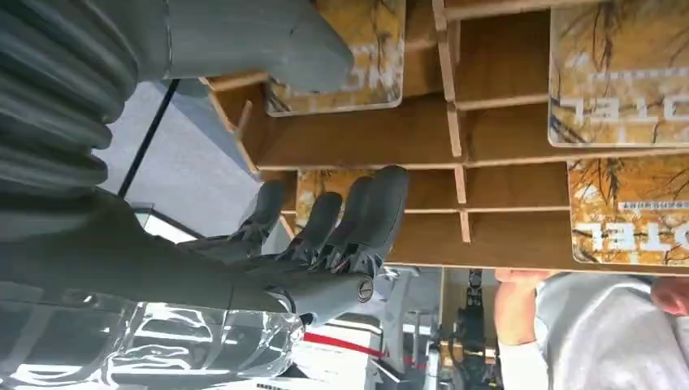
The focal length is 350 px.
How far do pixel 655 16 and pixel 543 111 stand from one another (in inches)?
1.74

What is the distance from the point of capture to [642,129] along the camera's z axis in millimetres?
107

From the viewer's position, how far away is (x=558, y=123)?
115mm

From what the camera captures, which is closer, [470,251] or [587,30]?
[587,30]

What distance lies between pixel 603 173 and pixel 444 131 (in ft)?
0.215

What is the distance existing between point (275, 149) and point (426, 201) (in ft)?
0.269

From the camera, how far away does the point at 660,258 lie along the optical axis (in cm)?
13.0

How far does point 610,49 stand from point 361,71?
0.266ft

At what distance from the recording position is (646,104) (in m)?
0.108

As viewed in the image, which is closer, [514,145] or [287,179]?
[514,145]

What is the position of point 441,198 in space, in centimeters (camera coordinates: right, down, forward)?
(4.6, 0.1, 16.8)

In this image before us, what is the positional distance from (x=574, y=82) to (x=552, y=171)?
0.165 feet

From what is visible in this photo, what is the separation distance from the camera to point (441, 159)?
0.486ft

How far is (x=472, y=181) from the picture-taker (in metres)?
0.165

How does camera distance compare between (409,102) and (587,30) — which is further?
(409,102)

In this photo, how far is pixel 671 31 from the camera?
0.108 m

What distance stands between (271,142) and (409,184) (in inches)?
2.99

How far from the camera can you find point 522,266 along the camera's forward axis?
0.165 m

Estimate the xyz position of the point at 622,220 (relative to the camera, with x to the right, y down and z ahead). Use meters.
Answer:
(0.109, 0.009, 0.136)

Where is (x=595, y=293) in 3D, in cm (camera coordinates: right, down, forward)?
(49.8, 19.2, 69.3)

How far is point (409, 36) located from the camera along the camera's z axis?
0.407 ft
